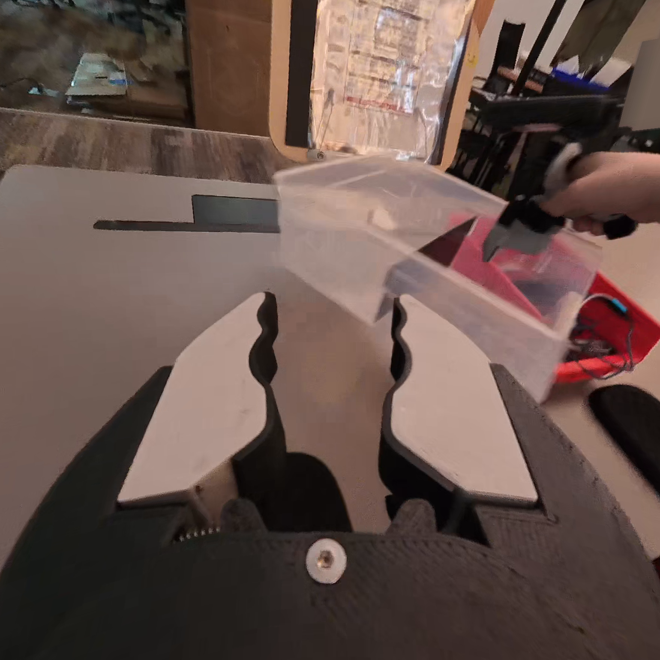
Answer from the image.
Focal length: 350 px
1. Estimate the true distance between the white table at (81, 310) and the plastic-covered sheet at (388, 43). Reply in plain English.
approx 556mm
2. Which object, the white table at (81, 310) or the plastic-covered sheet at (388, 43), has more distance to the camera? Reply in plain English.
The plastic-covered sheet is further.
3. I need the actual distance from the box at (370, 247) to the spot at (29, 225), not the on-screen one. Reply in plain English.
Just about 494mm.
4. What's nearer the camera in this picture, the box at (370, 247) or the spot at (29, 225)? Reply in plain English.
The box at (370, 247) is nearer the lens.
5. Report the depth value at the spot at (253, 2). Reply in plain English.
I'd estimate 2102mm.
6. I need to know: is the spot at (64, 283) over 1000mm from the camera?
Nope.
